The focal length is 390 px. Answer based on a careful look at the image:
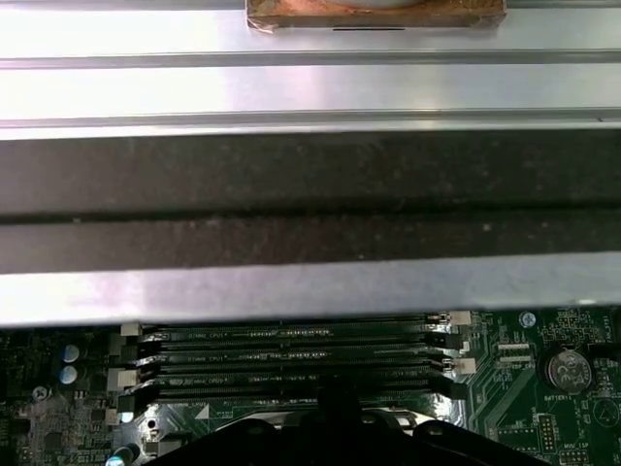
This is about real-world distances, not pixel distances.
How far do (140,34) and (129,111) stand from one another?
0.167ft

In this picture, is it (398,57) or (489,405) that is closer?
(489,405)

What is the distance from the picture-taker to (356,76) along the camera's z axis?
0.765ft

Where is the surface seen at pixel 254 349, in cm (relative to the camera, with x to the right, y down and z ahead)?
(-2.5, 5.1, 17.8)

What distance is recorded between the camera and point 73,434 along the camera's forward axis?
0.17 meters

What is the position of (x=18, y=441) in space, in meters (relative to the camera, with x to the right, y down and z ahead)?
(-0.129, 0.090, 0.169)

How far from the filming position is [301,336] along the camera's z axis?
7.07 inches

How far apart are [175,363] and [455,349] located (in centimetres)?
12.6

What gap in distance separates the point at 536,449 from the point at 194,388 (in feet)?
0.52

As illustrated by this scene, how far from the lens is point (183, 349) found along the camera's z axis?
0.580ft

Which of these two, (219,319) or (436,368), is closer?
(219,319)

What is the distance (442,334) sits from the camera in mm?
172

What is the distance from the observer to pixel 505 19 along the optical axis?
240 mm

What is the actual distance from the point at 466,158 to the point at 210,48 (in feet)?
0.77

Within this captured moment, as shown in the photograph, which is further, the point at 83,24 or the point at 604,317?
the point at 83,24

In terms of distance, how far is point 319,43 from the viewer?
0.23m

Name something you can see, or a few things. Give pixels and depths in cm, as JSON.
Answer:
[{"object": "dark case wall", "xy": [310, 215], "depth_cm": 3.9}, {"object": "battery", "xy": [568, 369], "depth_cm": 17.6}]

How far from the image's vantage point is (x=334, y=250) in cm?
3.8
